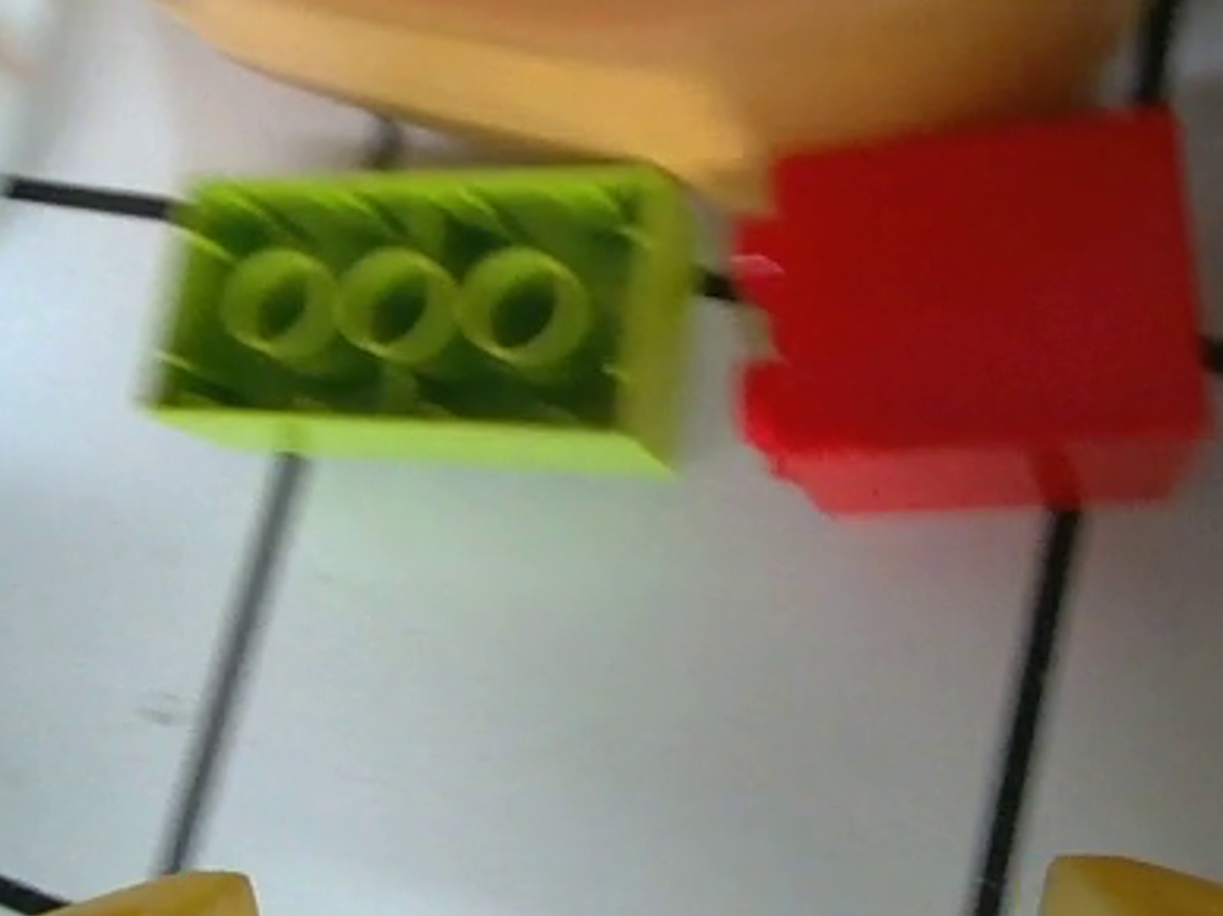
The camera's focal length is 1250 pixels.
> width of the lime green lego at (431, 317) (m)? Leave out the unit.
0.034
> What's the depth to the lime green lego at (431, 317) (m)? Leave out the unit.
0.147
